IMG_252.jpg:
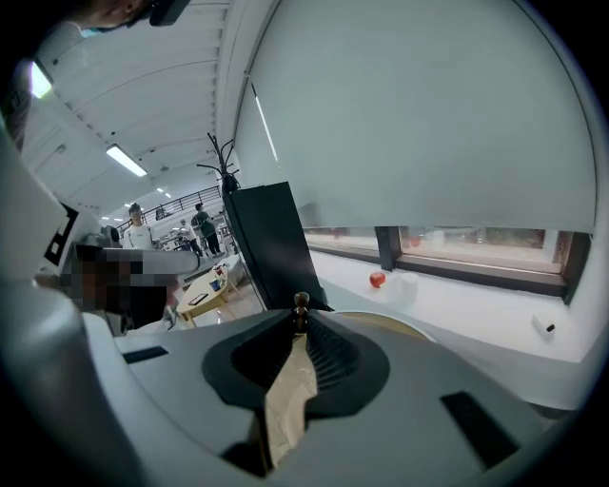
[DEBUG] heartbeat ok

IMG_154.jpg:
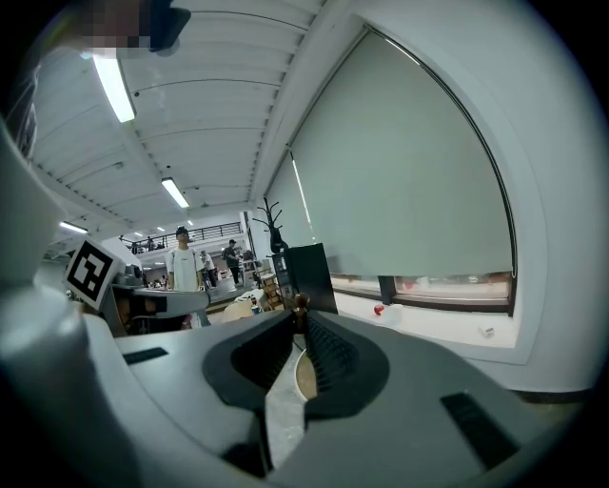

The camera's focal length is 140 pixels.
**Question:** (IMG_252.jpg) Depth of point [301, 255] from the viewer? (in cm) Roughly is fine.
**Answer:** About 91 centimeters.

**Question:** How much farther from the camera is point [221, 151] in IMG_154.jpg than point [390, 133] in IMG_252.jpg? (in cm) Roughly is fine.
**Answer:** 152 centimeters.

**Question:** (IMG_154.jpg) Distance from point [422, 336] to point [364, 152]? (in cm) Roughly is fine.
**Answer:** About 130 centimeters.

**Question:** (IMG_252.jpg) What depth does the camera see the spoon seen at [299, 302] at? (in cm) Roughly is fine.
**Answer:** About 11 centimeters.

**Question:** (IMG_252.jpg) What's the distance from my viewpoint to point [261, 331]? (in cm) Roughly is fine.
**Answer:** About 7 centimeters.

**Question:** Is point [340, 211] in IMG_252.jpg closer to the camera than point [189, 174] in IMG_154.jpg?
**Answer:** Yes.

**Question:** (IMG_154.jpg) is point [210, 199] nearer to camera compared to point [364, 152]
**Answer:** No.

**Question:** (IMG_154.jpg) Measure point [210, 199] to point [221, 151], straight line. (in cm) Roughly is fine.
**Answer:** About 179 centimeters.

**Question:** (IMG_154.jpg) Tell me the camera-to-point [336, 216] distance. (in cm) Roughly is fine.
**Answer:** About 140 centimeters.

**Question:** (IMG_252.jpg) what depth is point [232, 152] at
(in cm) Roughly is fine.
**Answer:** About 252 centimeters.

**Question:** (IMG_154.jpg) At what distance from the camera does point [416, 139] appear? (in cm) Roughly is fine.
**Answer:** About 62 centimeters.

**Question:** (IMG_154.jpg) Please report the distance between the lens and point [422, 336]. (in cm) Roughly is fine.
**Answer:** About 59 centimeters.

